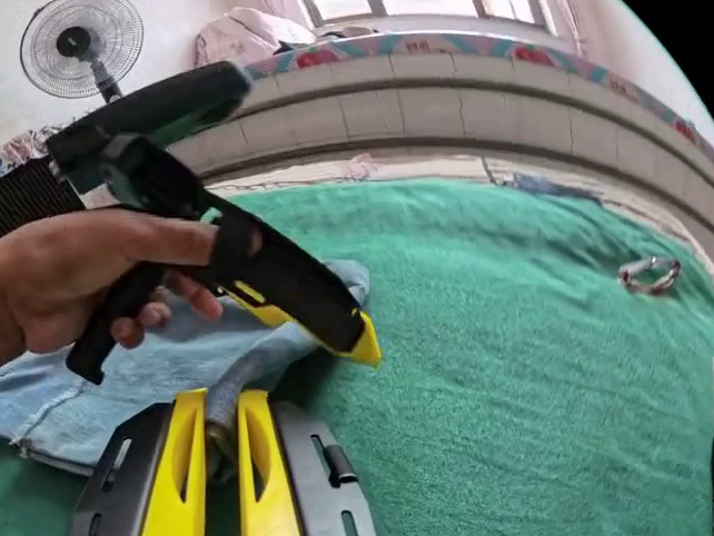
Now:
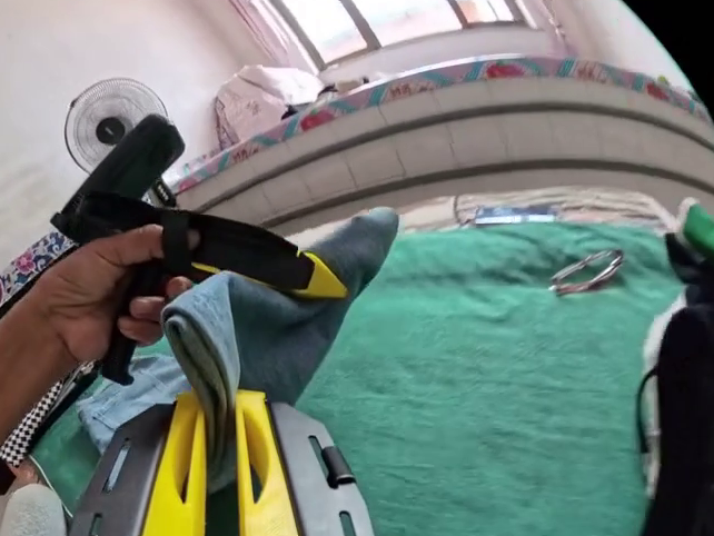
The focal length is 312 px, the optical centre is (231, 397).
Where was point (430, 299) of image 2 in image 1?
[491, 259]
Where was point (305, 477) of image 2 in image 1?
moved
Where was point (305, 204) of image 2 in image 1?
[287, 147]
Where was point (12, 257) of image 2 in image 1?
out of view
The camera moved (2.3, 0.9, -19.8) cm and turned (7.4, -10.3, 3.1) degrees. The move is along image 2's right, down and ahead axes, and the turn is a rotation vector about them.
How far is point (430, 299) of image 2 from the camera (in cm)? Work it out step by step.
Same point in image 1: (491, 259)
Lens distortion: too large to triangulate
Depth: about 43.5 cm
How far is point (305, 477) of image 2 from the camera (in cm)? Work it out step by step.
Same point in image 1: it moved, so can't triangulate
Depth: about 8.1 cm
